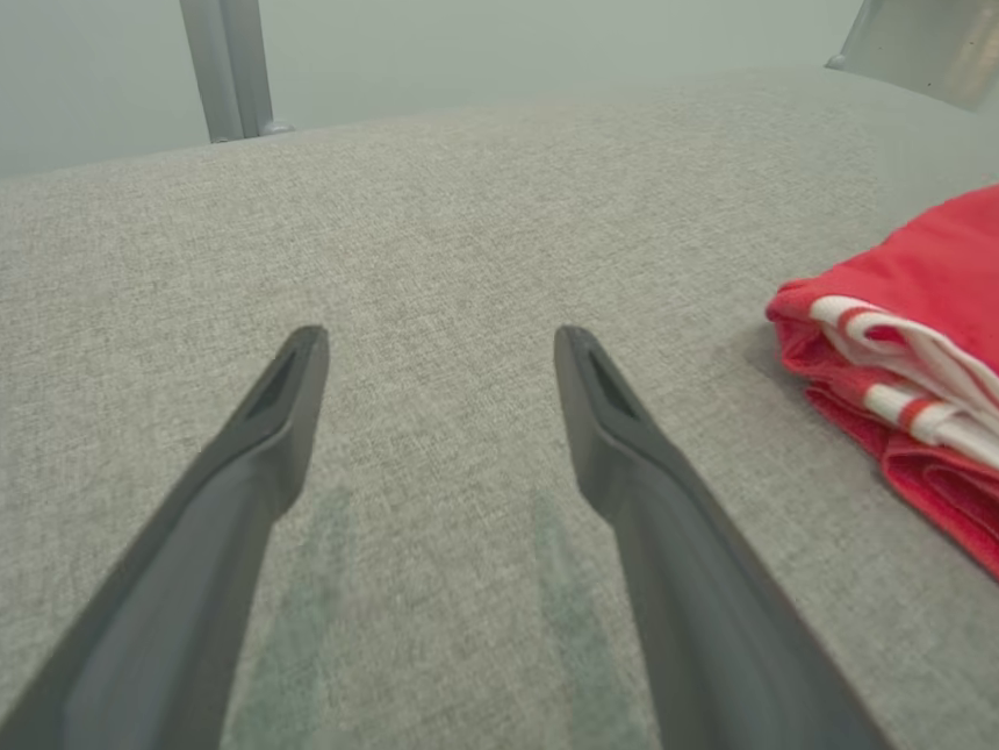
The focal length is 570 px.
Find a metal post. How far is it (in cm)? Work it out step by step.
Position in the image: (222, 30)
Endpoints: (185, 29), (259, 15)
Apparent size = sqrt((259 - 185)^2 + (29 - 15)^2) = 75 px
Physical size: about 6.6 cm
Depth = focal length * physical size / apparent size = 570 * 6.6 / 75 = 50.2 cm
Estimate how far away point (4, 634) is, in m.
0.10
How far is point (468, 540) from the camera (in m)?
0.12
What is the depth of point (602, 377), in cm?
9.3
